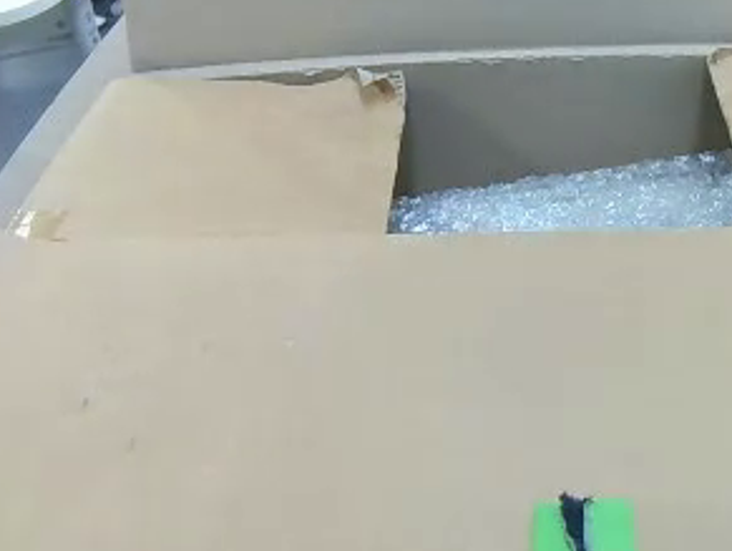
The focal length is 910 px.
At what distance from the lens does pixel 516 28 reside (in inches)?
13.72

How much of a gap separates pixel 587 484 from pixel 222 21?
0.263 m

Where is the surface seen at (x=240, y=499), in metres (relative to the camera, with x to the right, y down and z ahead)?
(-0.027, 0.046, 0.184)

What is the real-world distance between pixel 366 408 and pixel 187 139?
162 mm

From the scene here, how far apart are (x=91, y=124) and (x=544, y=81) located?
17.4 cm

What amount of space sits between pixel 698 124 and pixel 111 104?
23.2cm

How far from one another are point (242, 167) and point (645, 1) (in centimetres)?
16.8

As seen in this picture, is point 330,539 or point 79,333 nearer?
point 330,539

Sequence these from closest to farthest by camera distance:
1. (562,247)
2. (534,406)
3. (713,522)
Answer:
(713,522), (534,406), (562,247)

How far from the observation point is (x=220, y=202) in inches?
11.47

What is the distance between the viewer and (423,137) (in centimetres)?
35.6

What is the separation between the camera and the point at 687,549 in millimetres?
157

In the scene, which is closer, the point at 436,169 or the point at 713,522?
the point at 713,522

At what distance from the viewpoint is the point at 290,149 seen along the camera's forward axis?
0.314 metres

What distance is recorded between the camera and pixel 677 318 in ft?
0.665

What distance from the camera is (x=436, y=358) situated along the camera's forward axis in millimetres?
206

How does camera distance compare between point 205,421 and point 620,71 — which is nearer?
point 205,421

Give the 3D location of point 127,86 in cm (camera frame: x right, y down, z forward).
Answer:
(-10.0, -7.7, 36.2)

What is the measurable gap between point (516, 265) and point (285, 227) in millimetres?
84

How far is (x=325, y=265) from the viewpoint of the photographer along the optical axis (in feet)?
0.776

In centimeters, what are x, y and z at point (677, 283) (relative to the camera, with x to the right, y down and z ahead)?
(7.5, 0.2, 21.1)

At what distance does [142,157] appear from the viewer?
1.036ft

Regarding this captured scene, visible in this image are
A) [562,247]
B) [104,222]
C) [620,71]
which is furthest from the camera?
[620,71]
